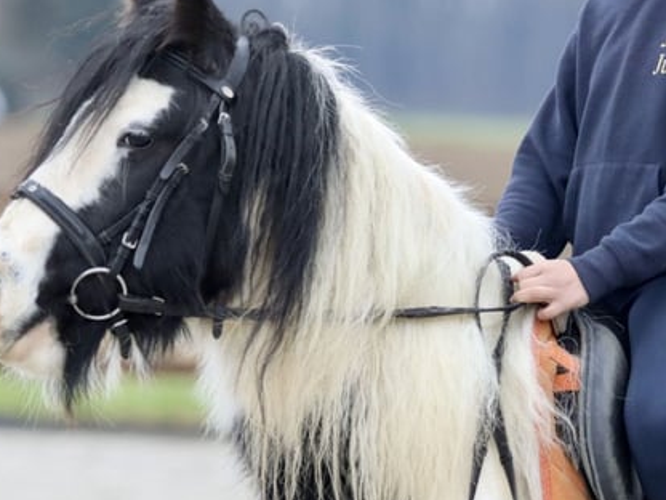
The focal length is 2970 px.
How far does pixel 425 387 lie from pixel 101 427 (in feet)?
53.0

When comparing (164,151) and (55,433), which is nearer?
(164,151)

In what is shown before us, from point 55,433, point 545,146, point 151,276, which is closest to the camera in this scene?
point 151,276

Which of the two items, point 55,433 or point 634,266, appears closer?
point 634,266

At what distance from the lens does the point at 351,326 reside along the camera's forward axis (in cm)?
498

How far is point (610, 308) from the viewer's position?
17.8ft

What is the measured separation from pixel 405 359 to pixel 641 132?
24.7 inches

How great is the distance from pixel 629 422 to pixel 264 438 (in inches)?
24.9

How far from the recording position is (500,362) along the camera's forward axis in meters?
5.09

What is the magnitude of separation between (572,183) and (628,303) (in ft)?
1.07

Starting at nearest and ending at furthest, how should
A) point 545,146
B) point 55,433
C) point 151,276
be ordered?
1. point 151,276
2. point 545,146
3. point 55,433

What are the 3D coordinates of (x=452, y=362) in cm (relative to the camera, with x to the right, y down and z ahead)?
(20, 19, 501)

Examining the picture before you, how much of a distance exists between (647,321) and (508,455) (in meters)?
0.36

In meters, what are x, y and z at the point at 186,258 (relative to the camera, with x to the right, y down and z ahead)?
(-0.24, 0.01, 4.82)

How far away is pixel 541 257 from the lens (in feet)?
17.1

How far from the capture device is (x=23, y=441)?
64.9 ft

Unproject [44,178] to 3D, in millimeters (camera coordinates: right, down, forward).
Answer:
(-463, -114, 4761)

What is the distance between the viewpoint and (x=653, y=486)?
15.8ft

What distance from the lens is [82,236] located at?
4662 mm

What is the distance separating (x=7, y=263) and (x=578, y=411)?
40.5 inches

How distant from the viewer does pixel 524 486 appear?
498 cm

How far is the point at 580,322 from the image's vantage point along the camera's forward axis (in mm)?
5206
